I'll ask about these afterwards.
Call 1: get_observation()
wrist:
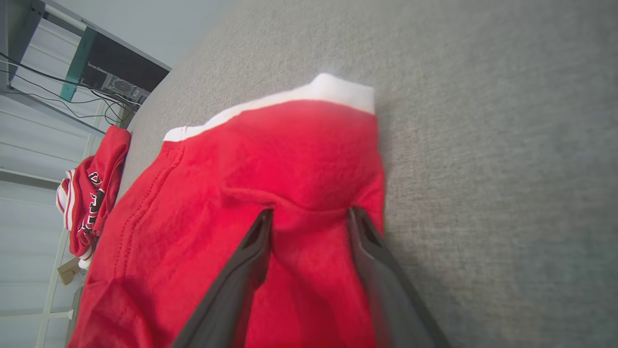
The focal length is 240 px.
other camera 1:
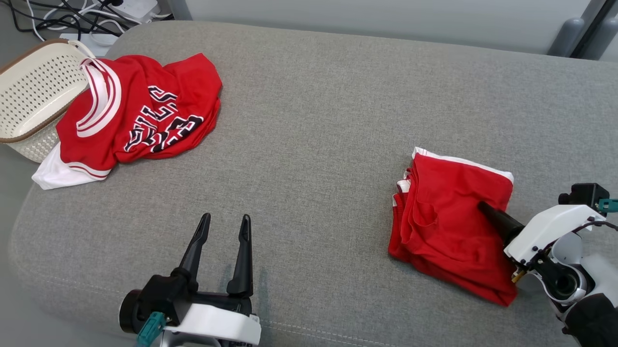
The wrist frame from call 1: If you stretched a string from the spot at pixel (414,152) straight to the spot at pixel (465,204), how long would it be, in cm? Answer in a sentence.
It comes to 2.5 cm.

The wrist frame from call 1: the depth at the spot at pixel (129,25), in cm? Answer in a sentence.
The depth is 62.0 cm.

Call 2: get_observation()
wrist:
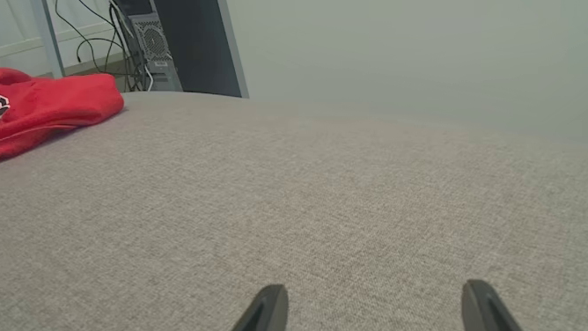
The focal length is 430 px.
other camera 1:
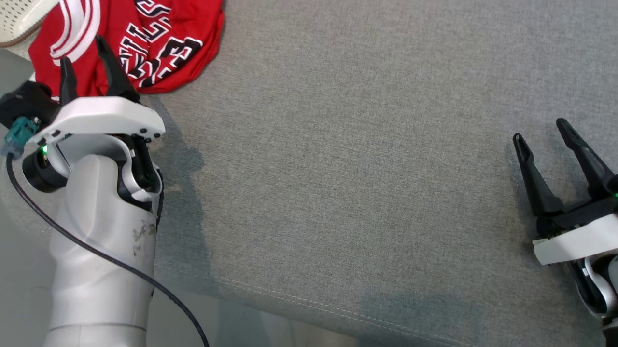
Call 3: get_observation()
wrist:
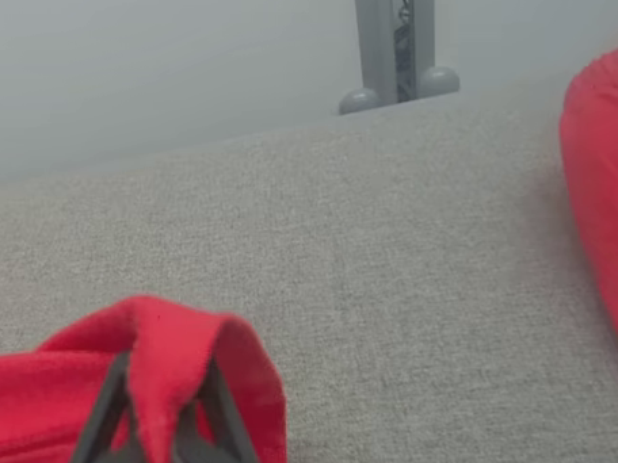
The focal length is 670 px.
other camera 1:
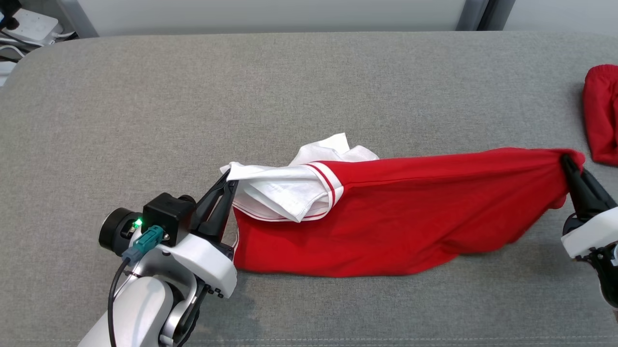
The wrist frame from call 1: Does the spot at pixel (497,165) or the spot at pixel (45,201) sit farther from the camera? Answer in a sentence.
The spot at pixel (45,201) is further.

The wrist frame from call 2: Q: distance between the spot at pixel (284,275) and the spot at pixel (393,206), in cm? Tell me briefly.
Just about 6.7 cm.

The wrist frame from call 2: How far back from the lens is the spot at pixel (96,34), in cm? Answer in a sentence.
The spot at pixel (96,34) sits about 260.8 cm away.

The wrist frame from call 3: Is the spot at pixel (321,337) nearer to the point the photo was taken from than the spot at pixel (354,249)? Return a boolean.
True

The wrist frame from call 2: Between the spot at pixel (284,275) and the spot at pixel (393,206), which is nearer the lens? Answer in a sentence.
That would be the spot at pixel (284,275).

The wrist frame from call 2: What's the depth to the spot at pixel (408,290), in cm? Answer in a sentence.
It's roughly 14.6 cm from the lens.

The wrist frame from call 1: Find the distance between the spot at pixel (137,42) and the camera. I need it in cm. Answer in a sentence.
That's 67.7 cm.

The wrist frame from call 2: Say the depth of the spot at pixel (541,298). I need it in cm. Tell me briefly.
Around 13.0 cm.

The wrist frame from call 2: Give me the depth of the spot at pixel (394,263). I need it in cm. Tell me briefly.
About 16.2 cm.

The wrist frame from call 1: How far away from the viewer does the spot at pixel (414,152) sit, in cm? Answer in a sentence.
It's 8.6 cm away.

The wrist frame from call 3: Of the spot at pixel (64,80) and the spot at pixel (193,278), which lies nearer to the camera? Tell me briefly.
The spot at pixel (193,278), by the look of it.

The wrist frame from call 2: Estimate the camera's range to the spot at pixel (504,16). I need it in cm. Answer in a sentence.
I'd estimate 53.9 cm.

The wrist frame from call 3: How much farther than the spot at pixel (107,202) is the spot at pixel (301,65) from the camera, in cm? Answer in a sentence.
The spot at pixel (301,65) sits 32.0 cm further back.

